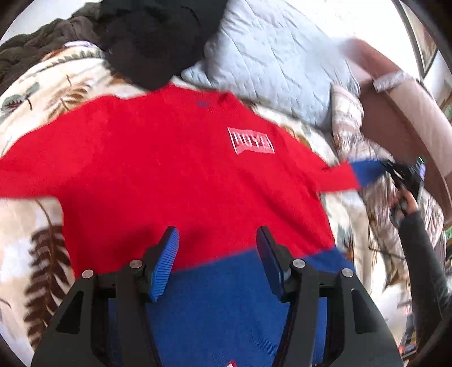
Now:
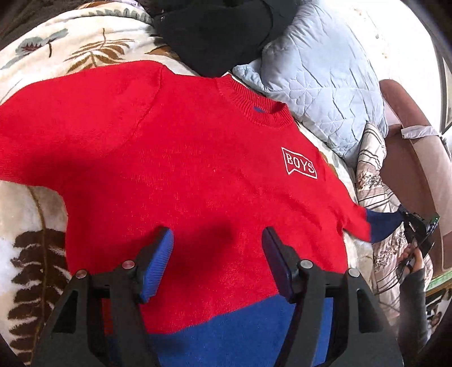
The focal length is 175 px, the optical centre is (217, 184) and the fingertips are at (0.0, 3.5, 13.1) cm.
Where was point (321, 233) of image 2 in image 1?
[292, 202]
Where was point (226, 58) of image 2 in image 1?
[167, 69]
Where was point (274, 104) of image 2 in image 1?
[219, 95]
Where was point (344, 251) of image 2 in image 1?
[324, 214]
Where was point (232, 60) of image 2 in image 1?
[171, 70]
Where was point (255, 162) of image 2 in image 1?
[206, 150]
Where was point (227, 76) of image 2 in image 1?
[170, 85]
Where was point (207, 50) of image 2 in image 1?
[150, 68]
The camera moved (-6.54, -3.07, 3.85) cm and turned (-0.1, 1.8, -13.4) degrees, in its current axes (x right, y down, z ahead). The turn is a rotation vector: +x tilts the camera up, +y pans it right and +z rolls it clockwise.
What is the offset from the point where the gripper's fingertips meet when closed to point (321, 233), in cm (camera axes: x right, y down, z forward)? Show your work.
Same point in image 1: (292, 202)
Lens distortion: too large to triangulate
Depth ≈ 20.7 cm
Right of the camera ≈ 14.5 cm
Down from the camera ≈ 6.8 cm
Offset = (right, down, depth) - fingertips = (14.5, 6.8, 20.7) - (0.0, 3.5, 13.1) = (14.5, 3.3, 7.6) cm
If I closed now, would that point be between the fingertips? no
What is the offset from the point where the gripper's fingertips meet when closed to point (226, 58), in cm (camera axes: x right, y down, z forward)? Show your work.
Same point in image 1: (167, 69)
Lens distortion: too large to triangulate
Depth ≈ 22.4 cm
Right of the camera ≈ 1.4 cm
Down from the camera ≈ -20.1 cm
Offset = (right, down, depth) - fingertips = (1.4, -20.1, 22.4) - (0.0, 3.5, 13.1) = (1.4, -23.6, 9.3) cm
If I closed now, would that point be between the fingertips? no
